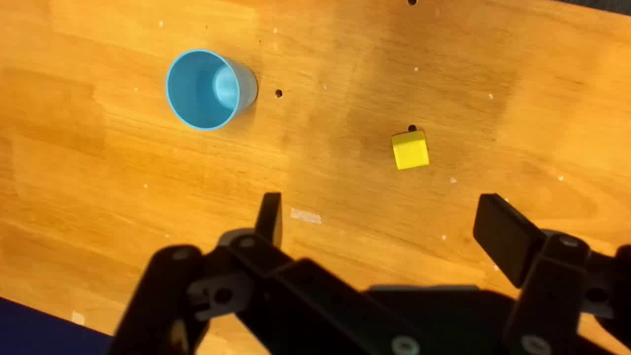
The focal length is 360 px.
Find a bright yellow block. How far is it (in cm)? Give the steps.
Location: (408, 142)
Endpoints: (407, 132), (413, 167)
Size in pixels = √((413 − 407)² + (167 − 132)²) = 36 px
Real size ≈ 3.7 cm
Depth = focal length × real size ÷ size in pixels = 360 × 3.7 ÷ 36 = 37.0 cm
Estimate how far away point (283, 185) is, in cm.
45.8
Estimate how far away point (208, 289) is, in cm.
10.9
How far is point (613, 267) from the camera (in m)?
0.111
